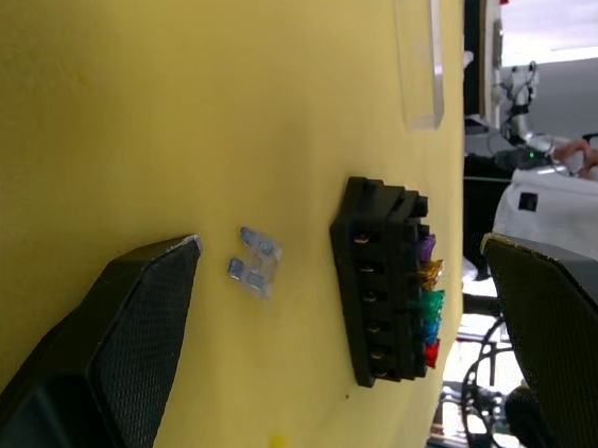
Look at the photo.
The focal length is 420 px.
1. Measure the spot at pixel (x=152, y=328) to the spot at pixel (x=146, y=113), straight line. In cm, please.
around 4.4 cm
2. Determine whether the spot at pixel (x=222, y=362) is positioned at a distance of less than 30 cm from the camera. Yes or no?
yes
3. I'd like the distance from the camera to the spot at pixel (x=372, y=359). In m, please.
around 0.212 m
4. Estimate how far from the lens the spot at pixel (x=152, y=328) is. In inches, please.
around 2.8 in
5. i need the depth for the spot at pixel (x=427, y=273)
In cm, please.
around 19.5 cm
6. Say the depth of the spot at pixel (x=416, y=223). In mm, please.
around 183 mm
